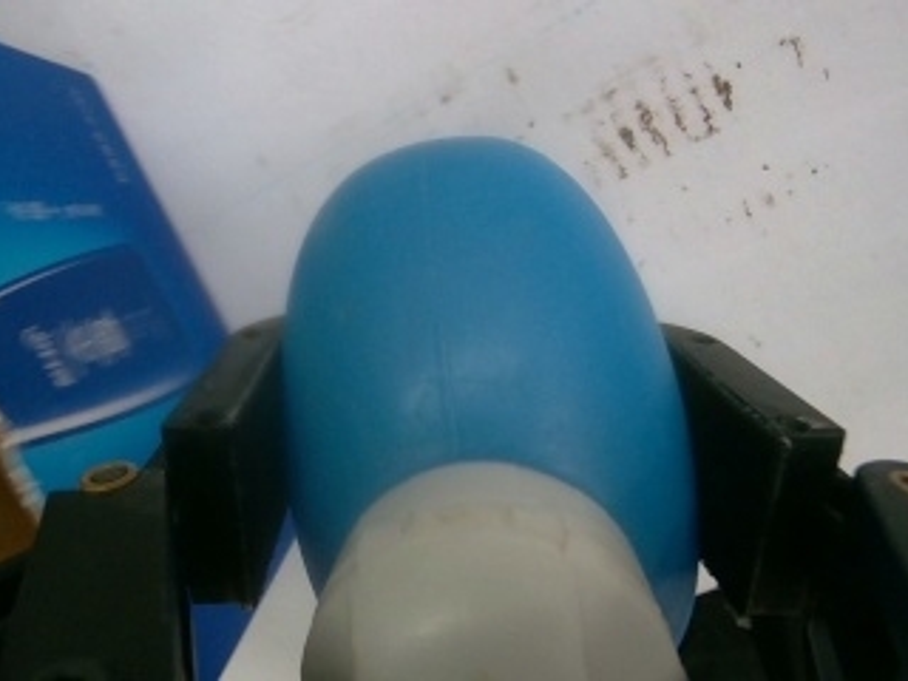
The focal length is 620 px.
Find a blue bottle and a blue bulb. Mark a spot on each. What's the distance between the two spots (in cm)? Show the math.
Blue bottle: pixel (486, 412), depth ≈ 7.3 cm
Blue bulb: pixel (478, 353), depth ≈ 7.5 cm
Offset across the image ≈ 0.7 cm
Depth offset = 7.5 - 7.3 = 0.2 cm
Total distance = √(offset across the image² + depth offset²) = √(0.7² + 0.2²) = 0.7 cm
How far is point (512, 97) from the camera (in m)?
0.283
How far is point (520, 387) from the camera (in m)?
0.074
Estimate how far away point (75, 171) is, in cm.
25.1
